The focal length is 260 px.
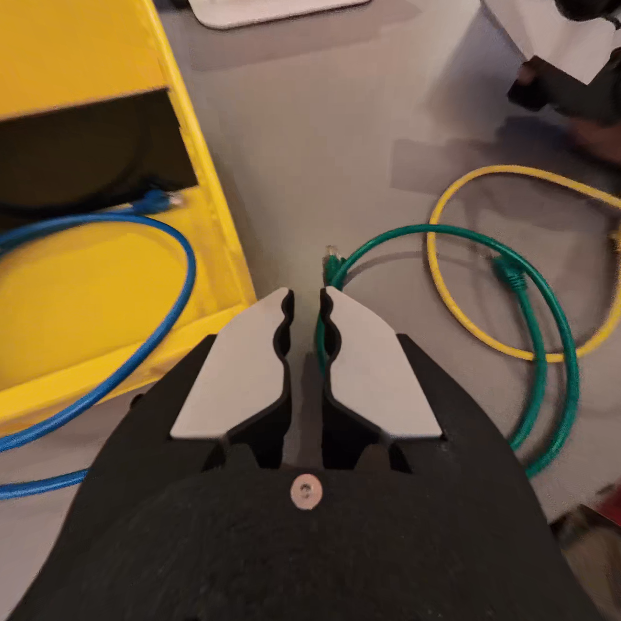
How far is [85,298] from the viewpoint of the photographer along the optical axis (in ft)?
0.626

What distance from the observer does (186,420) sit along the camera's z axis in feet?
0.215

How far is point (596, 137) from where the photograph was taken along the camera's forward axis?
225mm

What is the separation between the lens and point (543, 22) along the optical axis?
15.7cm

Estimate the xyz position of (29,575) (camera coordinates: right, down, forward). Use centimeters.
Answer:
(-15.6, 14.7, 14.5)

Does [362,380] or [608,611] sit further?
[608,611]

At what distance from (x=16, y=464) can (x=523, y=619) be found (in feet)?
0.822

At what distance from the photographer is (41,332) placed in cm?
18.2

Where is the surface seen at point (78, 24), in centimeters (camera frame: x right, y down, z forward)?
(-12.6, -15.6, 14.2)

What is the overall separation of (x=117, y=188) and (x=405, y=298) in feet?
0.775

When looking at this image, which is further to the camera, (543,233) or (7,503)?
(543,233)

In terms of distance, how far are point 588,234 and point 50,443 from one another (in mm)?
440

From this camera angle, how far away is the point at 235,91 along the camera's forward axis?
267mm

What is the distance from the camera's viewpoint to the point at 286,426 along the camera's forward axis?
0.246 feet

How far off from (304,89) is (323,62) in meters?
0.048

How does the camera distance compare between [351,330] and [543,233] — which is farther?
[543,233]

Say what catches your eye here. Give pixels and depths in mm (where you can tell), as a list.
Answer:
- blue ethernet cord (173, 315)
- grey matte tabletop (302, 151): 247 mm
- yellow plastic bin (67, 302): 190 mm
- green ethernet cord (516, 278)

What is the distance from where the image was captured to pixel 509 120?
0.883 ft
